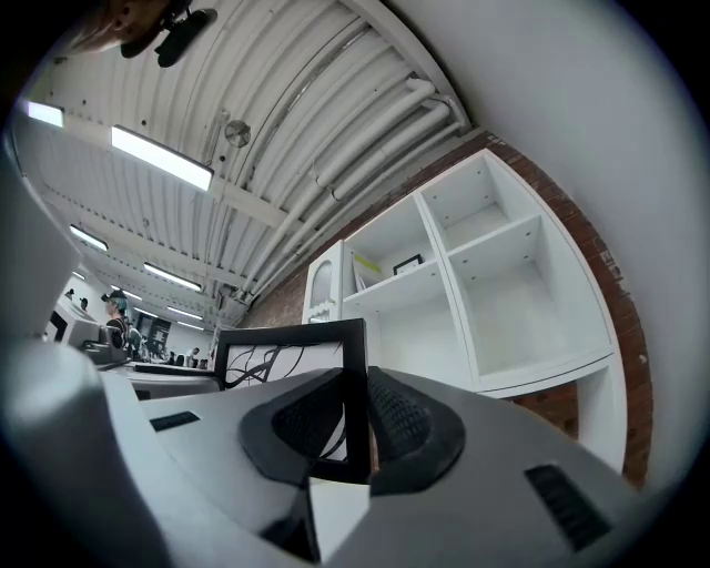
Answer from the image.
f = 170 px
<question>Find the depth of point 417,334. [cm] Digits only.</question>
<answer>62.7</answer>
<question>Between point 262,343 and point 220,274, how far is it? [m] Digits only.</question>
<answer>3.452</answer>
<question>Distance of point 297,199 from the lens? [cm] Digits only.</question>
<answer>157.0</answer>
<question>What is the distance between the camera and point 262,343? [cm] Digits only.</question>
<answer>12.7</answer>
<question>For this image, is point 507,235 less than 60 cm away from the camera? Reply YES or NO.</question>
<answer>YES</answer>
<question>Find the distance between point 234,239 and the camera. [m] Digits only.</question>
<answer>2.015</answer>
